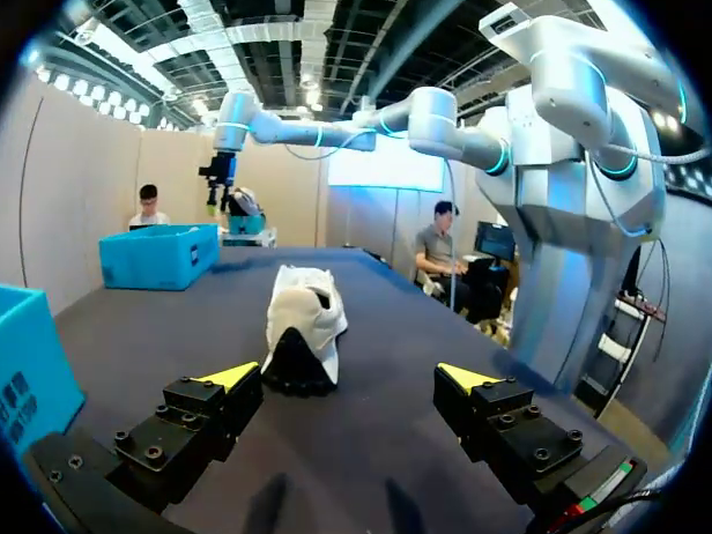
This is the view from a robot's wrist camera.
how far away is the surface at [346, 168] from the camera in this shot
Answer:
Depth: 212.1 centimetres.
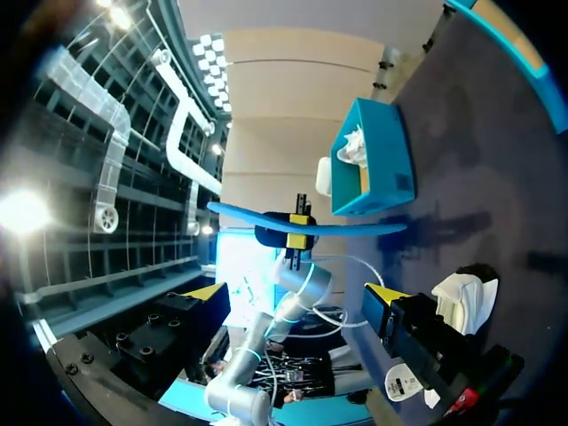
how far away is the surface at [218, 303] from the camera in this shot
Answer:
Depth: 9.0 centimetres.
